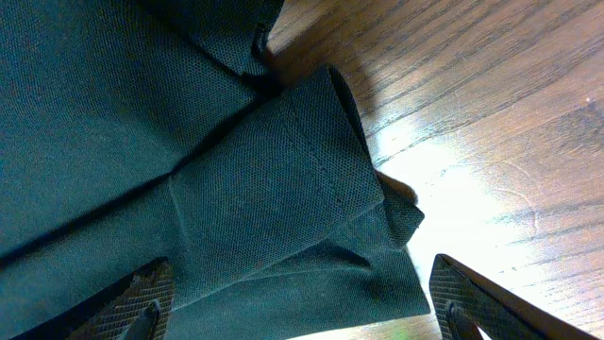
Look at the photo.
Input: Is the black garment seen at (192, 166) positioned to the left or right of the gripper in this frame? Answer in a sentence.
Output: Measured against the claw, the black garment seen at (192, 166) lies left.
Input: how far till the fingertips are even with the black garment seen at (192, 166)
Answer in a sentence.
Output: Along where the gripper points, the separation between its tips and the black garment seen at (192, 166) is 37 millimetres.
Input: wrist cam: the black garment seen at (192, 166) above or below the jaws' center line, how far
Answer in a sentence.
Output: Looking through the wrist camera, the vertical separation between the gripper's forward line and the black garment seen at (192, 166) is 22 millimetres up.
